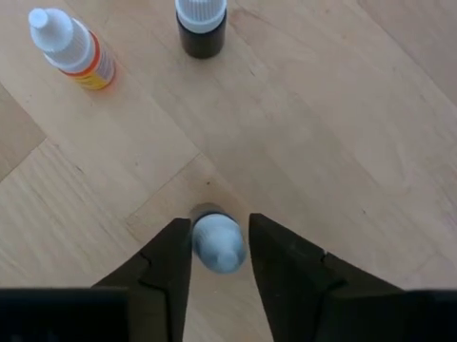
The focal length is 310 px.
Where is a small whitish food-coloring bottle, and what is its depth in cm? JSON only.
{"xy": [73, 50], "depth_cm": 10.1}
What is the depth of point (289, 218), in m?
0.126
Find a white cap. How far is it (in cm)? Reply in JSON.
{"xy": [196, 20], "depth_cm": 10.2}
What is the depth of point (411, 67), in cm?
12.5
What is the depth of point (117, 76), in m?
0.134
